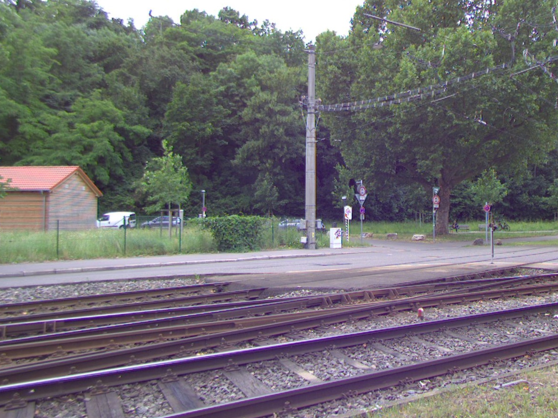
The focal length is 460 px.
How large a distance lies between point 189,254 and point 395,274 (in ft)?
38.0

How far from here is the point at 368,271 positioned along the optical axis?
12676mm

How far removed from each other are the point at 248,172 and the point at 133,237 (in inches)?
1433

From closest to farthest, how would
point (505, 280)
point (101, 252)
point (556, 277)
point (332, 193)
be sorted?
point (505, 280) → point (556, 277) → point (101, 252) → point (332, 193)

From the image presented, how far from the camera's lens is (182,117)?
192ft

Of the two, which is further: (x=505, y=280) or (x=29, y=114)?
(x=29, y=114)

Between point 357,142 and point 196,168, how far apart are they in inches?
862

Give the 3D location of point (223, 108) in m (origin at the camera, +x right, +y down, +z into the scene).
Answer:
(-5.89, -10.63, 52.26)

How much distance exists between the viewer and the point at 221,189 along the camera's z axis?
185 ft

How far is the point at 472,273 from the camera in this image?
41.8ft

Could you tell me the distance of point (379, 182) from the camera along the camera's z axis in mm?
36982

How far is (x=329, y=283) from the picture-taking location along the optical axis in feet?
34.0

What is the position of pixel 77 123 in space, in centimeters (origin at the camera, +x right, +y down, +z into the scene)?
(-2021, -839, 5056)

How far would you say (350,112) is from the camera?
36.3 metres

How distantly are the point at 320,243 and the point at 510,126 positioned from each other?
1812 centimetres

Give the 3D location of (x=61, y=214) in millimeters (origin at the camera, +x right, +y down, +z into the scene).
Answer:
(-14657, 340, 34228)

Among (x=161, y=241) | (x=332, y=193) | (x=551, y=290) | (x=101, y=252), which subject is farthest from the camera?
(x=332, y=193)

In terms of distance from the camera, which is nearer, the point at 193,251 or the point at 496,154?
the point at 193,251

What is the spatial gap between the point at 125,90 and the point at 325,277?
1974 inches

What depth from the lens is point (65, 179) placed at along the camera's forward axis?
3472 cm

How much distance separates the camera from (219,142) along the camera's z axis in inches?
2351

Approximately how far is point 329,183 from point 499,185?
2274 centimetres
